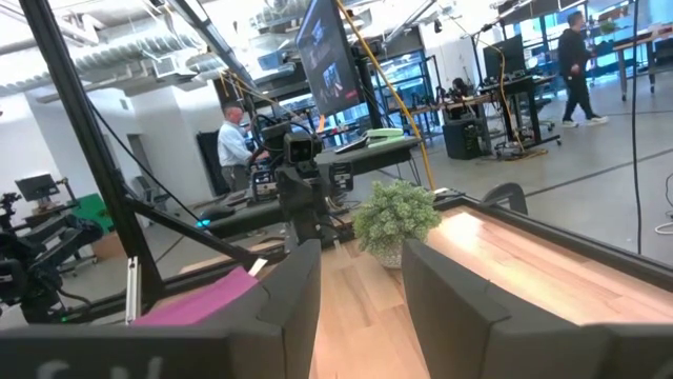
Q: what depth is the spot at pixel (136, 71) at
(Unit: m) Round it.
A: 4.1
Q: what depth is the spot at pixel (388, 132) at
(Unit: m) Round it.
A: 1.1
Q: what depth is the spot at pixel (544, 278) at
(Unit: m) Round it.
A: 0.4
